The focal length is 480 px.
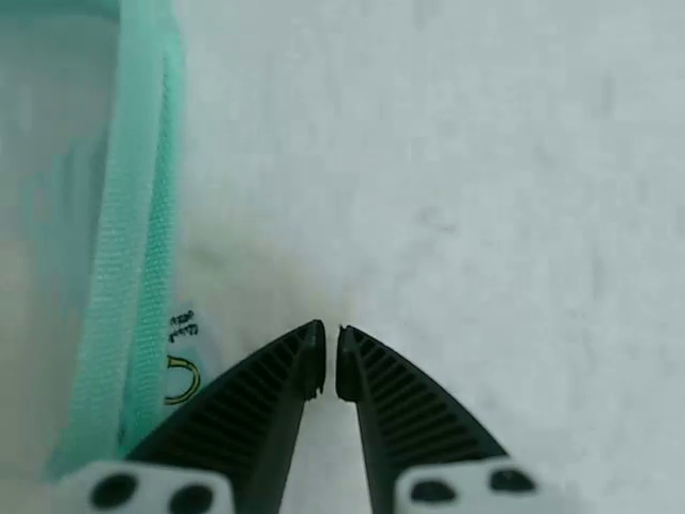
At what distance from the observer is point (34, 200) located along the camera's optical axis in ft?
0.493

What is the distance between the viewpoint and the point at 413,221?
15.9cm

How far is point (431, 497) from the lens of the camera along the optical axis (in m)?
0.076

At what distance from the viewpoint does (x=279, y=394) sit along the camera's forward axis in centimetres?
10.4

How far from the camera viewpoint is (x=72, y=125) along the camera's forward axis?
14.9cm

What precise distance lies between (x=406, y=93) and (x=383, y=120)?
1.2cm

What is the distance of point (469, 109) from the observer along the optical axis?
0.159 metres

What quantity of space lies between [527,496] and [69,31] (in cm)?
17.4

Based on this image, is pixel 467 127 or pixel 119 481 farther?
pixel 467 127

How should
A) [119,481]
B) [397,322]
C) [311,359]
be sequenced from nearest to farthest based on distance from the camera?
[119,481]
[311,359]
[397,322]

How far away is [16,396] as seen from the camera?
0.148m

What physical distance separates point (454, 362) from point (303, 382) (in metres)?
0.061

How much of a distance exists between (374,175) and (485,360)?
0.234 feet

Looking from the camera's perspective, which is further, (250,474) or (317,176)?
(317,176)

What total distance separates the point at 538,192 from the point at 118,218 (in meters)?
0.128

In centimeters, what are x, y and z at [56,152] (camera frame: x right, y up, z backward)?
(-9.2, 3.2, -15.0)

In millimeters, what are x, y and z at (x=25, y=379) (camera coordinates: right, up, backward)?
(-101, -38, -148)

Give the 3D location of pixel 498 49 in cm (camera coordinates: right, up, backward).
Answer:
(4.7, 6.8, -15.8)

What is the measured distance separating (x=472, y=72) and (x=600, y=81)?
4.3 cm

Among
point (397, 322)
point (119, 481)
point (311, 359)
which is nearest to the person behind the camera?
point (119, 481)

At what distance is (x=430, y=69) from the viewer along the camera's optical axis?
0.159 metres

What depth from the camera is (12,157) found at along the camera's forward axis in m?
0.150
